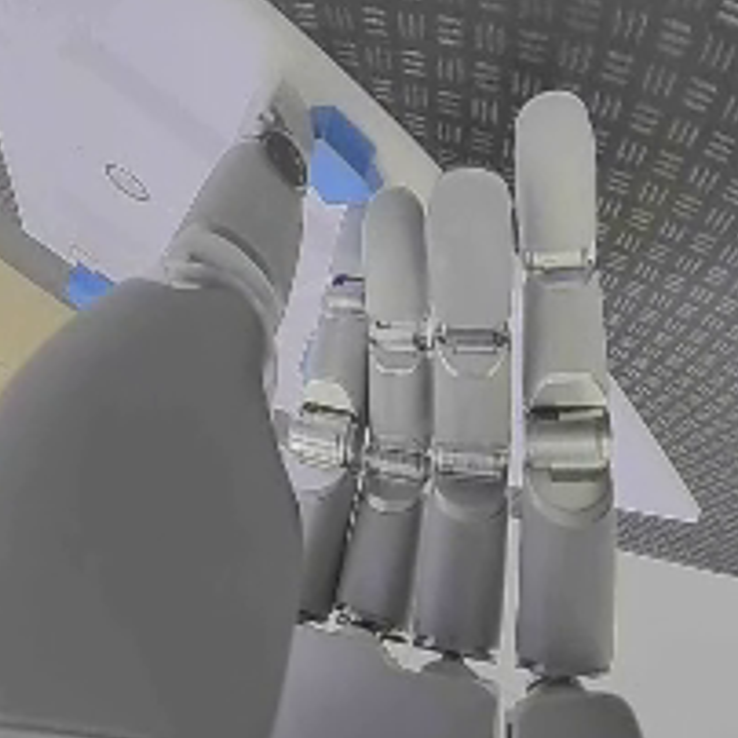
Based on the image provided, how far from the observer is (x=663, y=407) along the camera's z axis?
197 mm

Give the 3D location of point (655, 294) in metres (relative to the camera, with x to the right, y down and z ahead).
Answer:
(0.094, -0.018, 0.150)

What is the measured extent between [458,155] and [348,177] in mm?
34

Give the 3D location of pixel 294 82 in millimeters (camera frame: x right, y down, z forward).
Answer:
(-19, -65, 130)

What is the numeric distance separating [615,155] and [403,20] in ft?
0.195

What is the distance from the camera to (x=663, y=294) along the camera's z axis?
14.9cm

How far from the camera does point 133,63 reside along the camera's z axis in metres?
0.140

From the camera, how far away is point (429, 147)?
0.139 m

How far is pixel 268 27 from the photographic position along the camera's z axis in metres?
0.118

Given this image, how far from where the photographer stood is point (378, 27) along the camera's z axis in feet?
0.364

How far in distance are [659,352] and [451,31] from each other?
4.84 inches

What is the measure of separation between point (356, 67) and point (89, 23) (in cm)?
9.3

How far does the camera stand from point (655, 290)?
0.149m

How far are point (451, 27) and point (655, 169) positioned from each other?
0.059 m

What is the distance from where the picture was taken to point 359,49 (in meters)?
0.118

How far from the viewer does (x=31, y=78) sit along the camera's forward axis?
161mm

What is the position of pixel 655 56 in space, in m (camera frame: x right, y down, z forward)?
(0.065, -0.051, 0.092)
